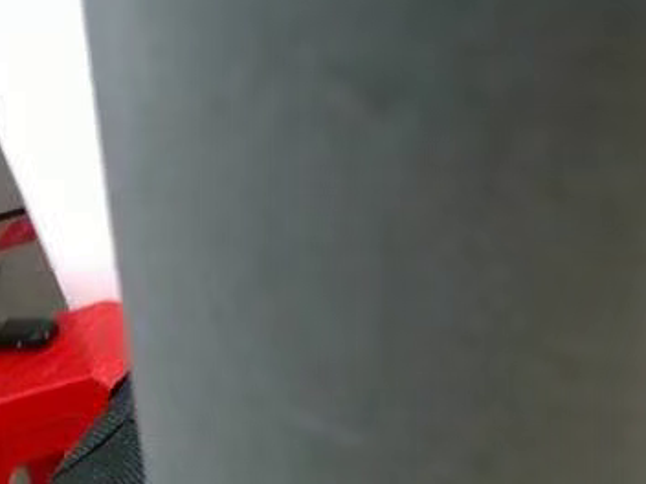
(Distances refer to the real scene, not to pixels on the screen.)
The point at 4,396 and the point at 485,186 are 978 mm apart.
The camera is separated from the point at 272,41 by 41 mm.
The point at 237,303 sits 49 mm from the camera.
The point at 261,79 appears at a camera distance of 42 mm.
